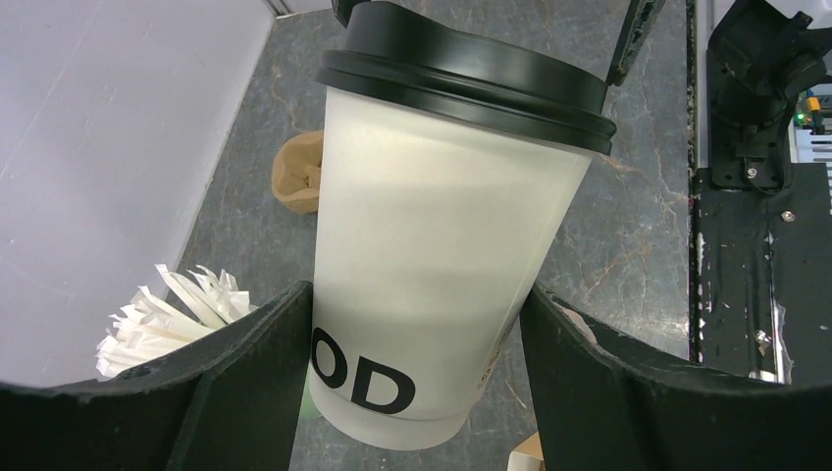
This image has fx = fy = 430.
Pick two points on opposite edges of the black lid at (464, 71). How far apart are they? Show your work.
Physical size ≈ 6.4 cm
Endpoints: (345, 41), (602, 107)
Size in pixels = √((602 - 345)² + (107 - 41)²) = 265 px
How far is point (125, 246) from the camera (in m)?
0.621
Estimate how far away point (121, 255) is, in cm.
61.6
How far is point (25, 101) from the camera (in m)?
0.507
